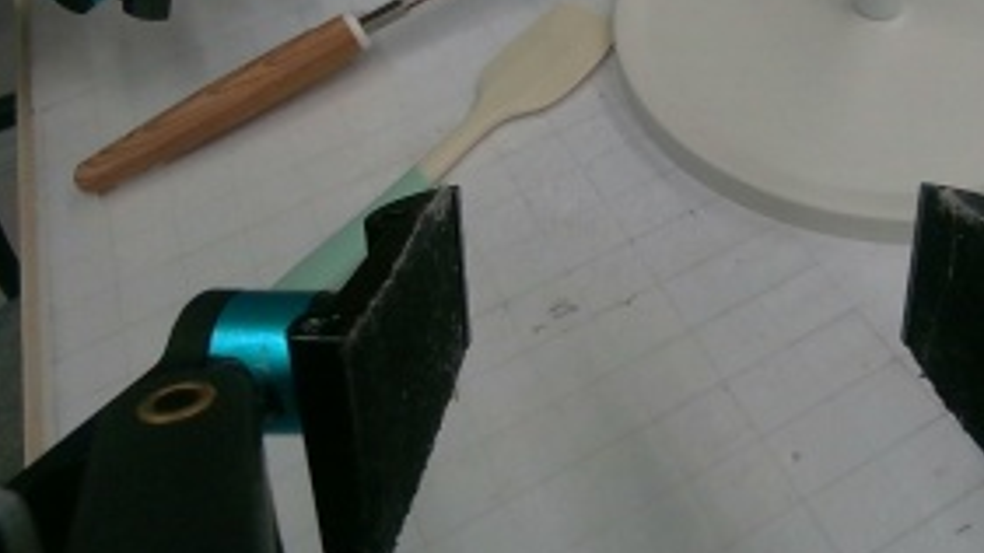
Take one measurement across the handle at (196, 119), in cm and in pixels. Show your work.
True size ≈ 12.1 cm
Opposite edges: (81, 183), (360, 30)
Apparent size = sqrt((360 - 81)^2 + (183 - 30)^2) = 318 px
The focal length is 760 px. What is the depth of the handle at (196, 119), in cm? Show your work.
Distance from the camera = focal length * true size / apparent size = 760 * 12.1 / 318 = 28.9 cm
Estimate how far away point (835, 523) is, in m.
0.196
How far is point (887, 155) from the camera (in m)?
0.252
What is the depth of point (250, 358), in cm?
7.4
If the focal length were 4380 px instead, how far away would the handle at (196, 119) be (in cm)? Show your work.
Distance from the camera = focal length * true size / apparent size = 4380 * 12.1 / 318 = 166.7 cm
